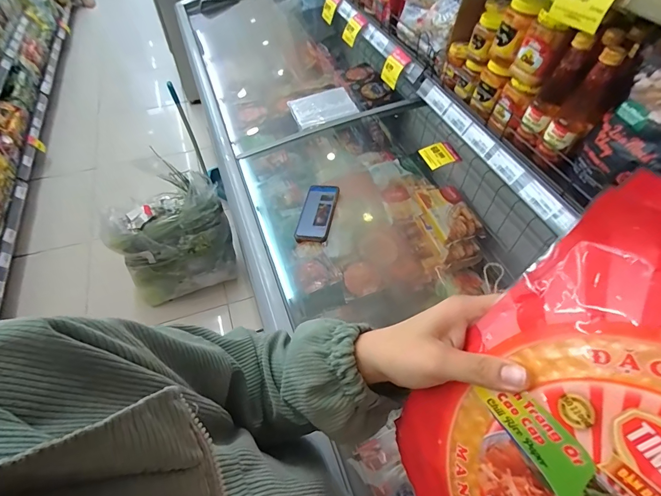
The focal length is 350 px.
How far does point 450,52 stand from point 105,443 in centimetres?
96.9

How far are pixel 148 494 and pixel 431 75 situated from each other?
1022mm

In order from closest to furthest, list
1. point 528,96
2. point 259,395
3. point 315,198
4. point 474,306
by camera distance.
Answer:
point 474,306 → point 259,395 → point 528,96 → point 315,198

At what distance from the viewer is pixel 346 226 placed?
1.258 metres

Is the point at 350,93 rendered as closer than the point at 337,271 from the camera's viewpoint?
No

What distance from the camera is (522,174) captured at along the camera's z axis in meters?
0.719

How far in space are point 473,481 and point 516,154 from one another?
68.6cm

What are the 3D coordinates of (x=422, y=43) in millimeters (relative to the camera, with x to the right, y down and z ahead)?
(247, -551, 946)

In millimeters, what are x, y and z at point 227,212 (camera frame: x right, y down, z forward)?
(-607, -209, 2068)

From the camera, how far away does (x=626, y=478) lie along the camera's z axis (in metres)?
0.173

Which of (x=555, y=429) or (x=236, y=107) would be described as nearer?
(x=555, y=429)

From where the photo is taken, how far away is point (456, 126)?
0.831 m

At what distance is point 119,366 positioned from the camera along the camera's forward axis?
218 millimetres

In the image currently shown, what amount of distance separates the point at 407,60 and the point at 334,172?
53.1 cm

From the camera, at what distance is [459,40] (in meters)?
0.841

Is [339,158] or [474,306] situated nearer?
[474,306]

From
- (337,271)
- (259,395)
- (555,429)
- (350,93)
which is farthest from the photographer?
(350,93)

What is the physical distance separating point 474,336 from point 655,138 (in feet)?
1.702

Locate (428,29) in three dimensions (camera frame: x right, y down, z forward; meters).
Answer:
(0.257, -0.572, 0.919)

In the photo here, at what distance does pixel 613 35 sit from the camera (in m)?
0.604

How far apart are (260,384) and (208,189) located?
133.8 centimetres

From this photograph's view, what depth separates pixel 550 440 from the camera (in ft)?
0.655

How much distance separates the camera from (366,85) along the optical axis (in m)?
1.522
